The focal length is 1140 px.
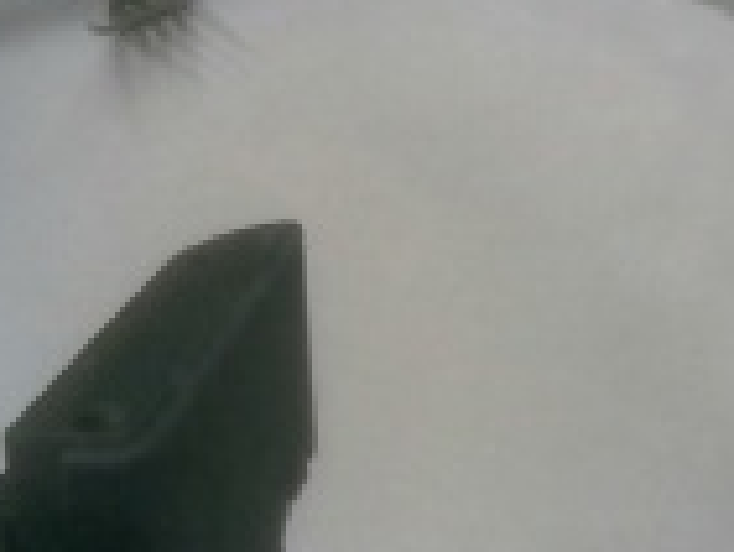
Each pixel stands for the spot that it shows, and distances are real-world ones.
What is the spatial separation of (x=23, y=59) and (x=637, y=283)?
0.198 metres

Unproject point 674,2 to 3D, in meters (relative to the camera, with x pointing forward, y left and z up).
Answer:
(0.262, -0.074, 0.066)

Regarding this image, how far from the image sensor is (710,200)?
224mm

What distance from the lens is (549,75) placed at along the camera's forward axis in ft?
0.858

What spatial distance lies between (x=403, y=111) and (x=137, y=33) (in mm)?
92

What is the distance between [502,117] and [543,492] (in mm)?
94

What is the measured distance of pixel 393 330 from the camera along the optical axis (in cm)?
23.3

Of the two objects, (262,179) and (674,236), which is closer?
(674,236)

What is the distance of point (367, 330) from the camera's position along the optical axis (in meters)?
0.235

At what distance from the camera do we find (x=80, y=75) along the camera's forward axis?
0.321 m

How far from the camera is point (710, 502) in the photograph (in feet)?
0.616

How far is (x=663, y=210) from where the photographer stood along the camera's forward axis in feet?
0.745

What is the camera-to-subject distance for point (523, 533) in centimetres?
19.7

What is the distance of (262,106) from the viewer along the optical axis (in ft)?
0.946

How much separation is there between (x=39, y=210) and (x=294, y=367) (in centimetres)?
21.2

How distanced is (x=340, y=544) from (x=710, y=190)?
0.101m

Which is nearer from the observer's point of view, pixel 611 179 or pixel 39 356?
pixel 611 179

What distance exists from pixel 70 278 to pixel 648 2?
15.0cm

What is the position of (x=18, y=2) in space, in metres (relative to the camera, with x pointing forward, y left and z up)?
(0.352, 0.101, 0.081)

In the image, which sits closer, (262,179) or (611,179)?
(611,179)

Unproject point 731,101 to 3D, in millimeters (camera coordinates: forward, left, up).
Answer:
(237, -80, 38)
